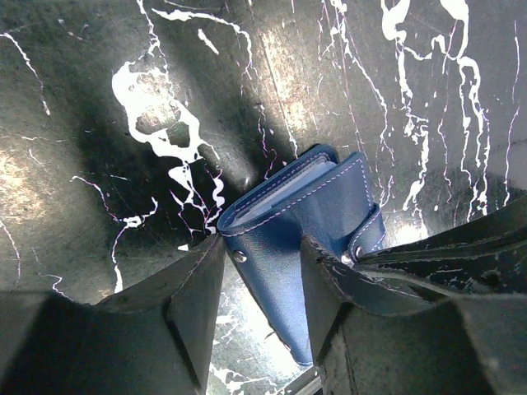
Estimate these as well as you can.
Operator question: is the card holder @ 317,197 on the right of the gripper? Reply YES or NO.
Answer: YES.
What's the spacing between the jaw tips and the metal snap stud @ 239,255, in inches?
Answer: 0.5 inches.
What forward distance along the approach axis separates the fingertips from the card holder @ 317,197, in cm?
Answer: 1.5 centimetres.
